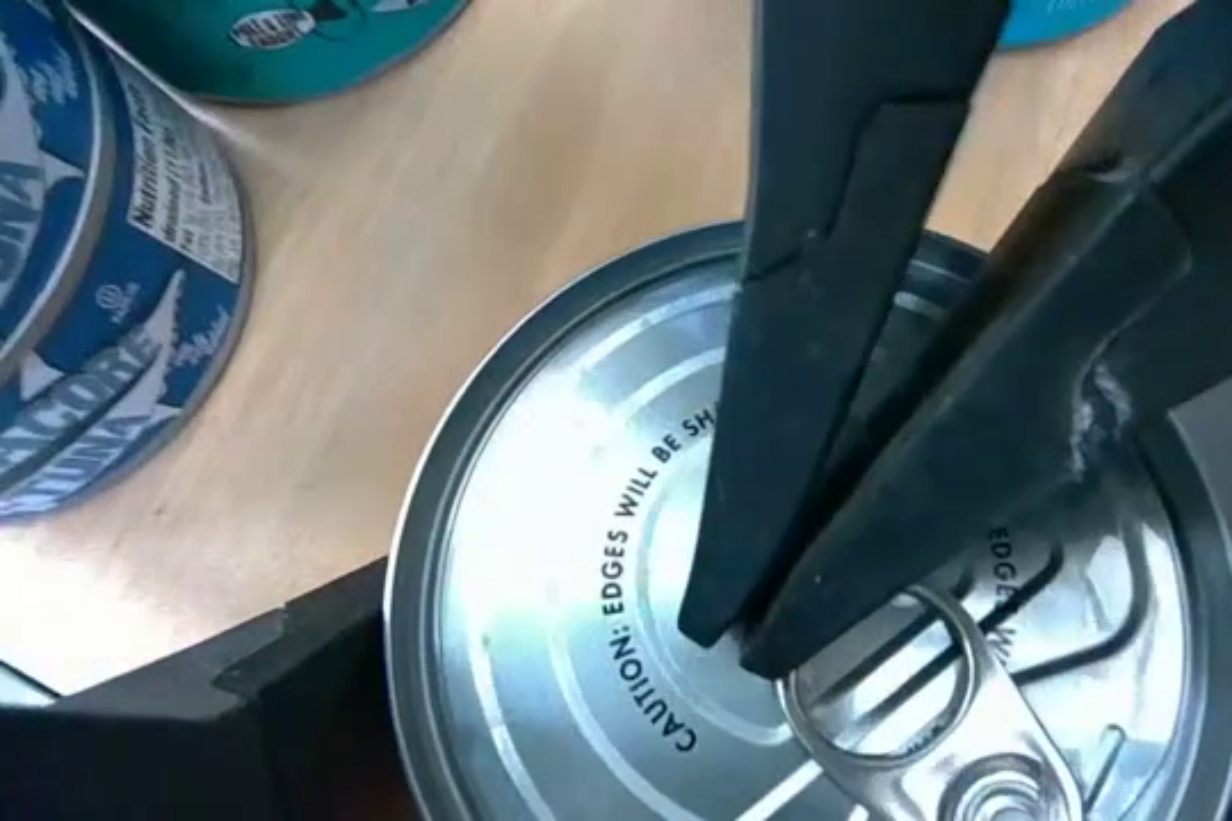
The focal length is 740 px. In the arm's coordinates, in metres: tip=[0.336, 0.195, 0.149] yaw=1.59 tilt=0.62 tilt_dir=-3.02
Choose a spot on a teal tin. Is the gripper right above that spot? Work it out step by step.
Teal tin: at (231, 49)
Spot straight below the gripper: (791, 546)
Offset right in the picture ≈ -0.096 m
Offset up in the picture ≈ 0.086 m
Picture right, in the arm's axes = (cos(yaw), sin(yaw)) = (cos(1.59), sin(1.59)) = (-0.019, 1.000)
Picture up, in the arm's axes = (-sin(yaw), cos(yaw)) = (-1.000, -0.019)
Move = offset right · picture right + offset up · picture up = -0.096 · (-0.019, 1.000) + 0.086 · (-1.000, -0.019) = (-0.084, -0.098) m
New position = tip + move = (0.336, 0.195) + (-0.084, -0.098) = (0.252, 0.097) m
Length of the move = √((-0.084)² + (-0.098)²) = 0.129 m
Lined up (within 0.02 m)? 0.129 ≥ 0.02, so no
